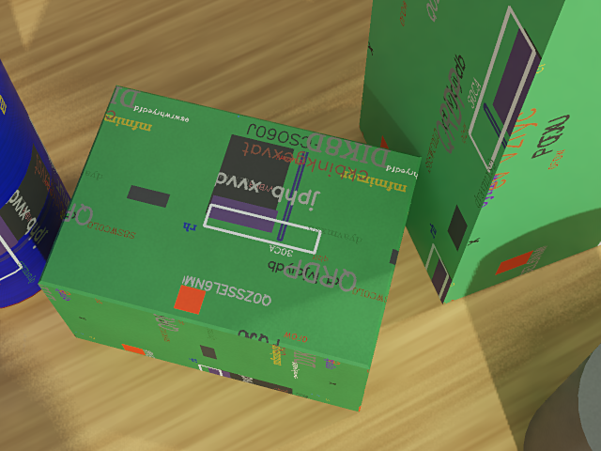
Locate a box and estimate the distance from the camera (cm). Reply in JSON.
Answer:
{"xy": [232, 245], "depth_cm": 26.7}

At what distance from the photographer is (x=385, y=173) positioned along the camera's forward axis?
276mm

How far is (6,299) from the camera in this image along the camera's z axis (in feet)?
0.995

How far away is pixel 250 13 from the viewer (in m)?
0.357

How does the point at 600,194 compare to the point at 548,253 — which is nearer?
the point at 600,194

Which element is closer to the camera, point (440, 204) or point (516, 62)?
point (516, 62)

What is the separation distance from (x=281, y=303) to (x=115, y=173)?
6.0 centimetres

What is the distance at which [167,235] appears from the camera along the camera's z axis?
0.268 m

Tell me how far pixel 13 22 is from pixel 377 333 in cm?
18.6

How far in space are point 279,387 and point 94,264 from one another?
7.0cm

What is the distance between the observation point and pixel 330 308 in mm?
260

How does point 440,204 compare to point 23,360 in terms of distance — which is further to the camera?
point 23,360

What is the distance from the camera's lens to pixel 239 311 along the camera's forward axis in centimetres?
26.0

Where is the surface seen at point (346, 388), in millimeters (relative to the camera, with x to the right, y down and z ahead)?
(13, 45, 278)

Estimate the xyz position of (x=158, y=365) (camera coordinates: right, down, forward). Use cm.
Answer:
(-4.4, 4.3, 30.6)

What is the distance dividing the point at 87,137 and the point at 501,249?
0.145 meters

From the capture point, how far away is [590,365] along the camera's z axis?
0.788 ft

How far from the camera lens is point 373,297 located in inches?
10.29
